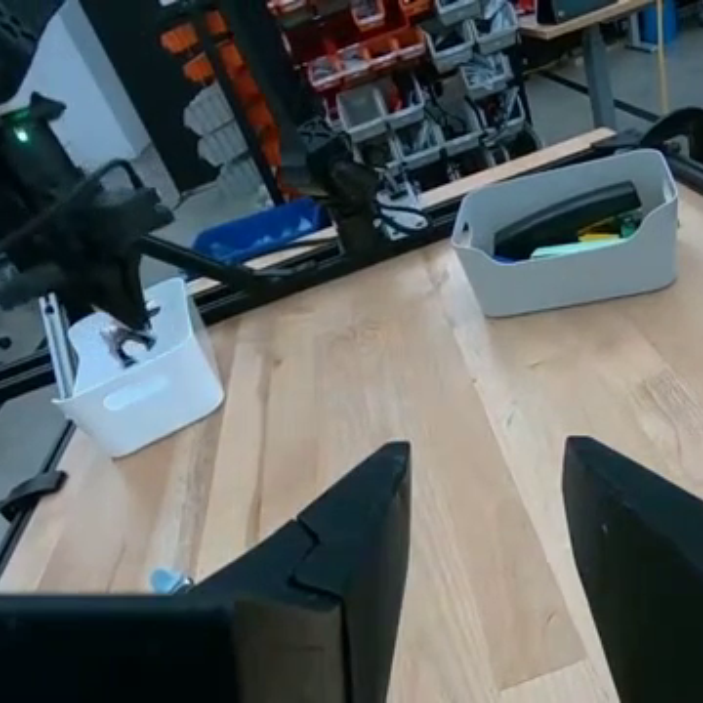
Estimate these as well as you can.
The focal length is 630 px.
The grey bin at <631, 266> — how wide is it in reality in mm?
I'd say 182mm.
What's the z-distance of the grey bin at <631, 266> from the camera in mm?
Roughly 535mm.
